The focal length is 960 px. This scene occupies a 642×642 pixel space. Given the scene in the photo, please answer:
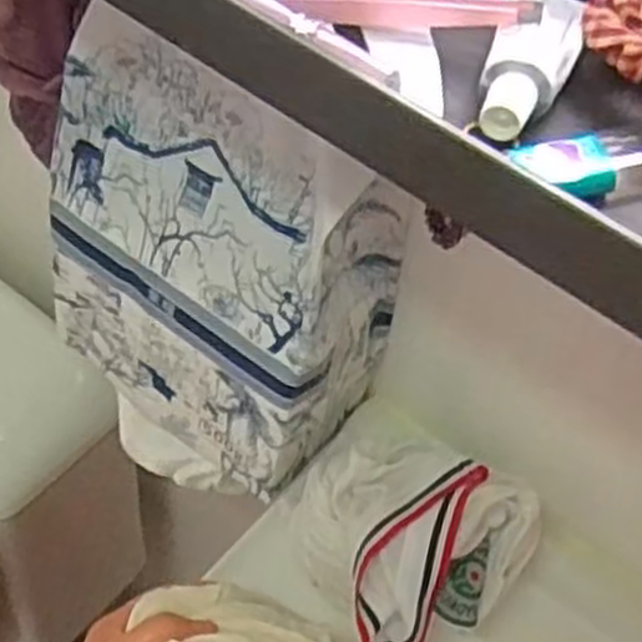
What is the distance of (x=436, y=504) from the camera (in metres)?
0.54

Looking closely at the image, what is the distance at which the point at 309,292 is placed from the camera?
52.1cm

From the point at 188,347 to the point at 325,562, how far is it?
156 mm

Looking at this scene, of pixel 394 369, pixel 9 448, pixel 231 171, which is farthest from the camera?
pixel 9 448

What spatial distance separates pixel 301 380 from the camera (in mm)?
543

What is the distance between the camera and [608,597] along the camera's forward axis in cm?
59.2

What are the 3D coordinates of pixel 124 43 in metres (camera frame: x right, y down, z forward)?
(-0.108, -0.150, 0.530)

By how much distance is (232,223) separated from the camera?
0.54 metres

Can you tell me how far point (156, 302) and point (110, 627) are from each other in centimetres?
19.5

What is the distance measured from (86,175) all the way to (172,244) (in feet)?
0.24

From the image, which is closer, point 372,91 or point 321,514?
point 372,91

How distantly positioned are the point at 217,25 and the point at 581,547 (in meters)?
0.40

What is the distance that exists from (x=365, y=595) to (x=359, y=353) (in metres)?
0.15

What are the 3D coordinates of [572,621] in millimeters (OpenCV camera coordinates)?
(156, 187, 596)

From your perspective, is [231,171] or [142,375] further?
[142,375]

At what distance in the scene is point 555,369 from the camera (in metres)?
0.57

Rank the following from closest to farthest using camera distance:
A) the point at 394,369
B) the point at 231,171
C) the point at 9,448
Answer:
the point at 231,171
the point at 394,369
the point at 9,448

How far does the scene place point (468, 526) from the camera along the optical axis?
0.54 meters

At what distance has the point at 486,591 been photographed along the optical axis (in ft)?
1.81

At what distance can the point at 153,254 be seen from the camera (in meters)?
0.57

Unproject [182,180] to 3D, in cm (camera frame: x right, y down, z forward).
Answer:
(-7.8, -7.9, 54.5)

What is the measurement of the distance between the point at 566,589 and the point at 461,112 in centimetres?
35.5

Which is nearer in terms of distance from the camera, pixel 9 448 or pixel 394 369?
pixel 394 369
